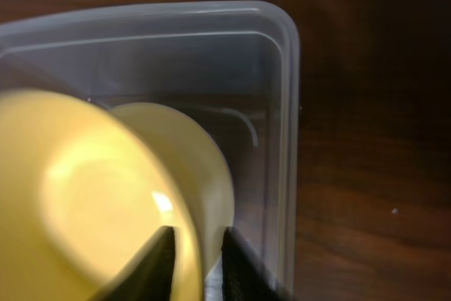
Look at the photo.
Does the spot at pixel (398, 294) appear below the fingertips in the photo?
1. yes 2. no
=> 1. yes
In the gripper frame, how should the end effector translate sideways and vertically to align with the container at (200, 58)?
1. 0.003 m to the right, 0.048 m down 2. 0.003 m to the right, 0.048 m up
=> 2. 0.003 m to the right, 0.048 m up
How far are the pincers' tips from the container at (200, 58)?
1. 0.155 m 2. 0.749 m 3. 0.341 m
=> 1. 0.155 m
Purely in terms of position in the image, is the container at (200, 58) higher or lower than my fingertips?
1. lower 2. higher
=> 2. higher
